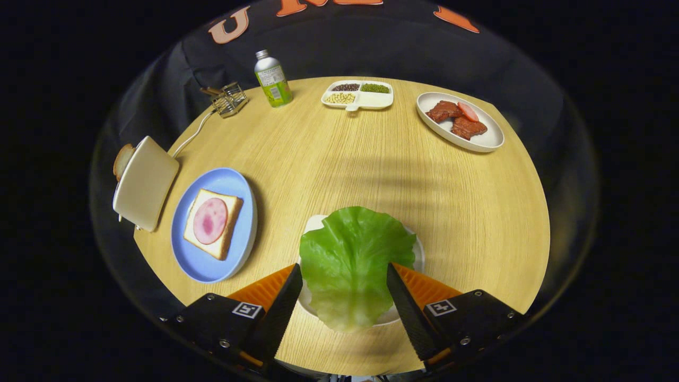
Q1. What is the distance between the camera and the spot at x=338, y=182?
A1. about 0.247 m

Q2. how much further back is the spot at x=269, y=86 compared to the spot at x=471, y=186
A2. about 0.081 m

Q3. Find how much deeper the spot at x=321, y=71 is than the spot at x=352, y=309 in this image.
A3. about 0.361 m

Q4. Tell me the distance from the camera to the spot at x=263, y=120.
A4. about 0.353 m

Q5. Is the spot at x=369, y=177 more distant from the camera than 0.6 m?
A5. no

